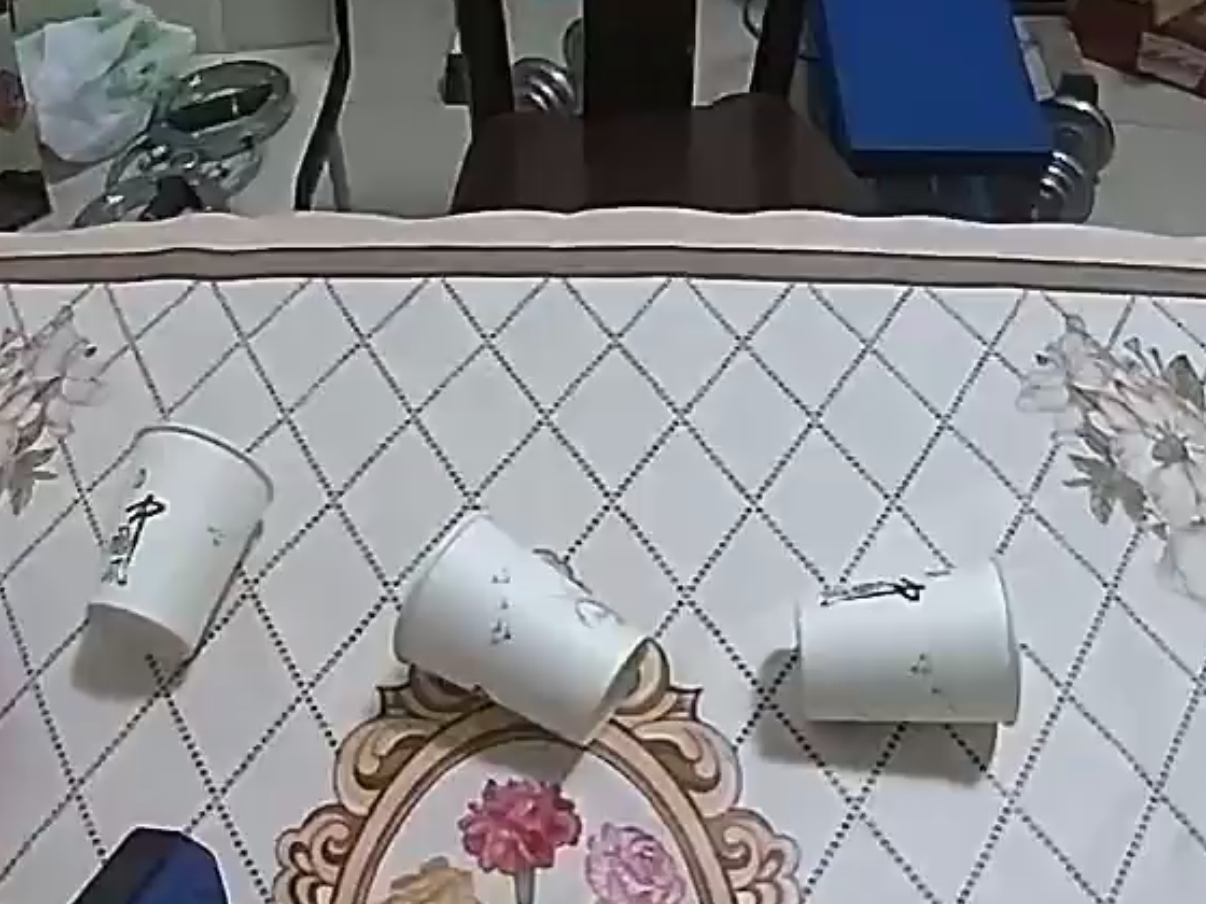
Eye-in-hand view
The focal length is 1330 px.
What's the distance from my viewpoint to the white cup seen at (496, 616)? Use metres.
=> 0.519 m
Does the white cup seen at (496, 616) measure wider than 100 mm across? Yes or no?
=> No
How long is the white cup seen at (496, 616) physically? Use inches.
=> 3.6 in
